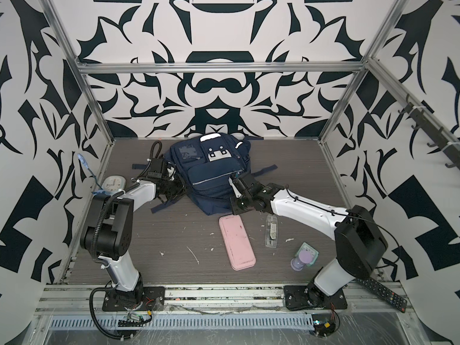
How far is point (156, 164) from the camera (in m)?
0.786
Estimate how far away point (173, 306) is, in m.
0.742
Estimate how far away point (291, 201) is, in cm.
57.9
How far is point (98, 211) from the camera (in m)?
0.503
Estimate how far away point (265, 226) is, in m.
0.917
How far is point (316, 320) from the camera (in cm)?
73.5
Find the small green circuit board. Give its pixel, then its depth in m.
(324, 325), 0.717 m
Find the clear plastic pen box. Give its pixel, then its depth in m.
(271, 221), 0.928 m
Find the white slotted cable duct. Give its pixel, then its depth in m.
(275, 320), 0.723 m
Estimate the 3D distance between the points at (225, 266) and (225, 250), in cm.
5.9
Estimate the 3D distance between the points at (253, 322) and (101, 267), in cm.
51.3
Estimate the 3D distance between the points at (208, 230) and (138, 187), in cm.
39.9
